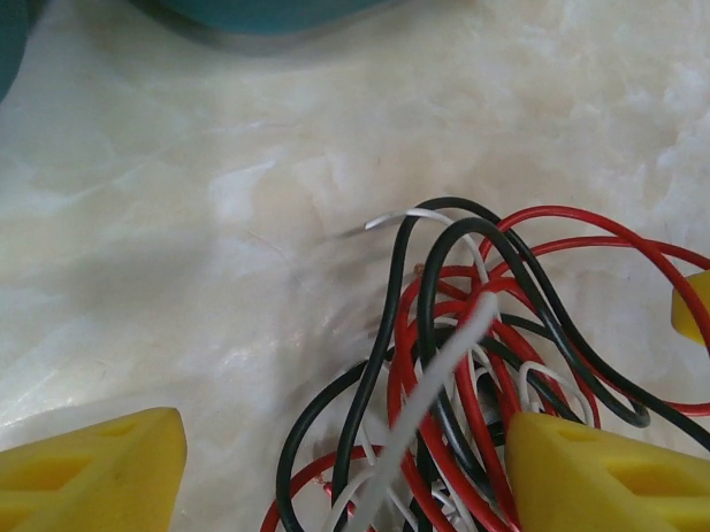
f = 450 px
distance from camera to the spot at pixel (243, 215) ... 124 mm
distance from camera to the spot at pixel (518, 518) ... 90 mm
distance from camera to the spot at pixel (46, 371) ... 99 mm
